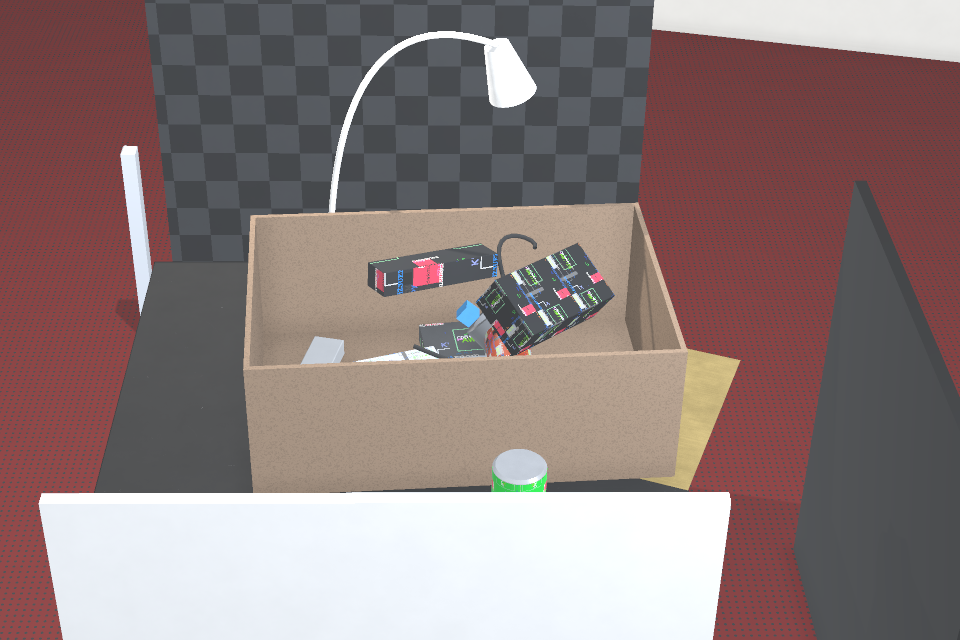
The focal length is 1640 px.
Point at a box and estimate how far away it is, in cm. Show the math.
Pixel: (544, 299)
Opposite edges: (491, 324), (597, 271)
Size in pixels = √((597 − 491)² + (324 − 271)²) = 119 px
Physical size ≈ 18.2 cm
Depth = focal length × physical size ÷ size in pixels = 1640 × 18.2 ÷ 119 = 250.8 cm
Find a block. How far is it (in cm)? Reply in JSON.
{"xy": [467, 313], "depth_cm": 254.3}
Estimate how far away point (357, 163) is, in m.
2.96
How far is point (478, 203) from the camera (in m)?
3.01
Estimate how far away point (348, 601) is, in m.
2.14
